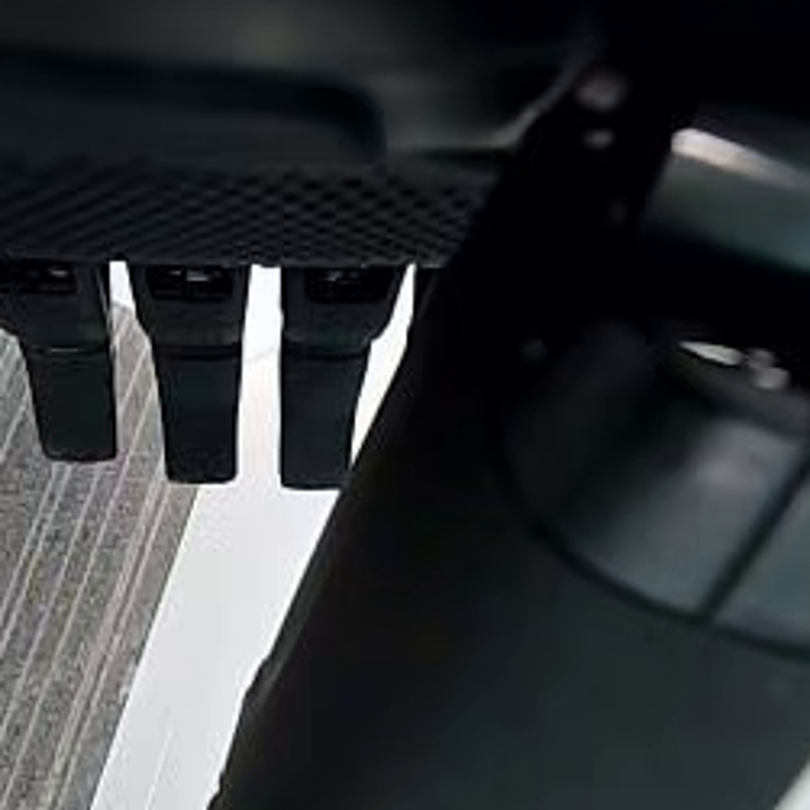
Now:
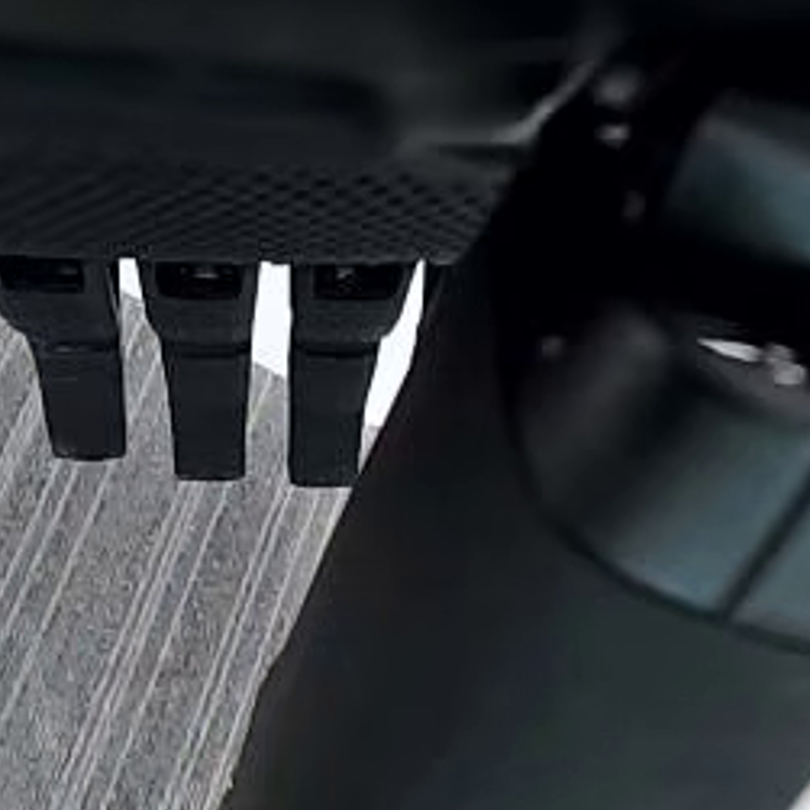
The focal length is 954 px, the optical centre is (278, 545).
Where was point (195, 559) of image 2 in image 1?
out of view
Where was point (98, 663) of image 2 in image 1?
out of view
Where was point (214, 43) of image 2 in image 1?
on the gripper
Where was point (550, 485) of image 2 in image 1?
on the gripper
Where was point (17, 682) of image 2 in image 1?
out of view
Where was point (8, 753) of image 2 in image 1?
out of view
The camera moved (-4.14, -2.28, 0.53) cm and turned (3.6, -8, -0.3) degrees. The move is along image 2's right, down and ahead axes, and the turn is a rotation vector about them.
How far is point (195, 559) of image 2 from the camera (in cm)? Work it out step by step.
In image 1: out of view, so can't triangulate
Depth by eye ≈ 64.0 cm
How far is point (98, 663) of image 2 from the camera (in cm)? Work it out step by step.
In image 1: out of view, so can't triangulate
Depth by eye ≈ 60.5 cm
